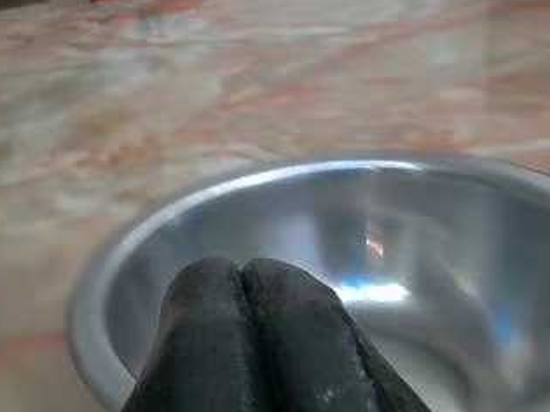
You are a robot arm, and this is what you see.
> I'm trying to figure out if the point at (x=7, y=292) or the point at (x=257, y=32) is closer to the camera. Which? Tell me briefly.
The point at (x=7, y=292) is the nearer one.
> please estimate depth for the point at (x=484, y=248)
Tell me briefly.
Depth: 193 millimeters.
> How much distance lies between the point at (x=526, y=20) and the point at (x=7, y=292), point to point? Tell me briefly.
It comes to 409 millimeters.
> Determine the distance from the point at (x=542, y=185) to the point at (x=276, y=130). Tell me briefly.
Close to 203 millimeters.
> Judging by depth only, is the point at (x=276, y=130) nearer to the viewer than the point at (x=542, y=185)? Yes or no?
No
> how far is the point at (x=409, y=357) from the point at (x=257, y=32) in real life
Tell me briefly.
453 millimeters or so.
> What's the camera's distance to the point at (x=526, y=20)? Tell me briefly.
The camera is 513 millimeters from the point at (x=526, y=20).
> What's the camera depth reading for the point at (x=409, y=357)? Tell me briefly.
About 185 millimeters from the camera.
